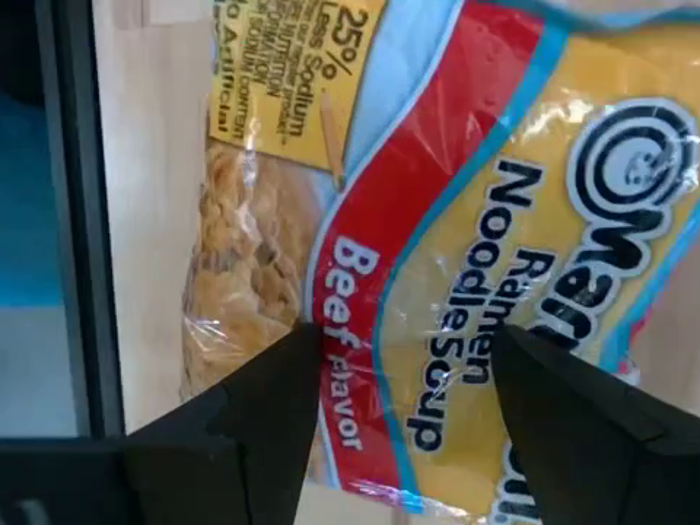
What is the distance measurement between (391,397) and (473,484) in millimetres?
28

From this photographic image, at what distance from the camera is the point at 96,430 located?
18.1 centimetres

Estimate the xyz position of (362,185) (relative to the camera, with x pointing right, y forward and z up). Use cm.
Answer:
(0.3, 9.8, 1.6)

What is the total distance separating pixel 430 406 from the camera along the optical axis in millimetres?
102

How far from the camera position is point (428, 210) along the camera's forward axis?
9.5 cm

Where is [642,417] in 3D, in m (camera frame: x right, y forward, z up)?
(0.040, 0.063, -0.021)

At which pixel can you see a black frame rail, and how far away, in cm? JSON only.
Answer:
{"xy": [76, 219], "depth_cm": 17.0}

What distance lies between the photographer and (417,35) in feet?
0.307

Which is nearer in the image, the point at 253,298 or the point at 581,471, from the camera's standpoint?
the point at 581,471

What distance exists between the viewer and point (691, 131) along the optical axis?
84mm

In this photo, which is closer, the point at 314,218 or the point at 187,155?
the point at 314,218

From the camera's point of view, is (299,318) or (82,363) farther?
(82,363)

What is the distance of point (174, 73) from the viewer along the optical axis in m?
0.153

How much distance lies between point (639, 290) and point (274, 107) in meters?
0.085

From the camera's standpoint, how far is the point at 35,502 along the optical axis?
0.122 ft

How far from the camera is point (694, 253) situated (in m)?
0.117

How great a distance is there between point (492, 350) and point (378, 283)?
29 millimetres

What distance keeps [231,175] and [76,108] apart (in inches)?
3.62
